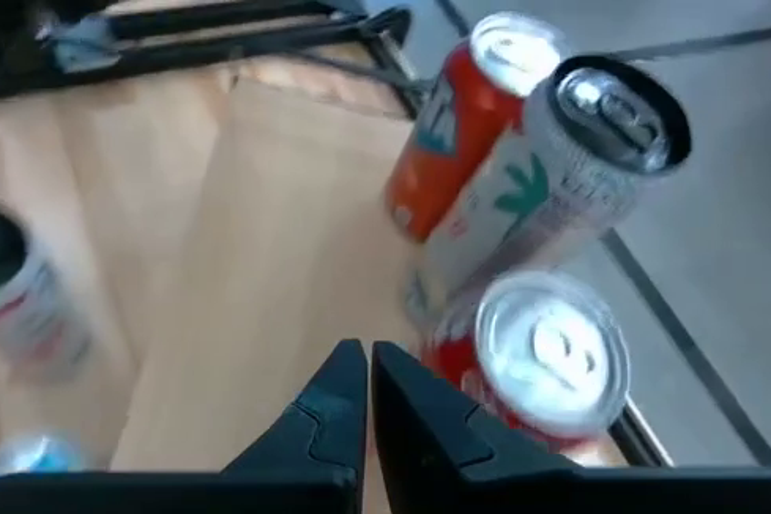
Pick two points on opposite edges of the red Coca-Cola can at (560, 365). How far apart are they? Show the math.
Physical size: about 6.1 cm
Endpoints: (463, 294), (622, 410)
Size in pixels = sqrt((622 - 463)^2 + (410 - 294)^2) = 197 px
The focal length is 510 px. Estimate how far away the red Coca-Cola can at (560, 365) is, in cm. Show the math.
Distance from the camera = focal length * physical size / size in pixels = 510 * 6.1 / 197 = 15.8 cm
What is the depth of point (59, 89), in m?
0.502
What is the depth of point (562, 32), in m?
2.207
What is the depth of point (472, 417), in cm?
7.1
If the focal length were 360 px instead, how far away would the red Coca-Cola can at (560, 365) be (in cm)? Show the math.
Distance from the camera = focal length * physical size / size in pixels = 360 * 6.1 / 197 = 11.1 cm
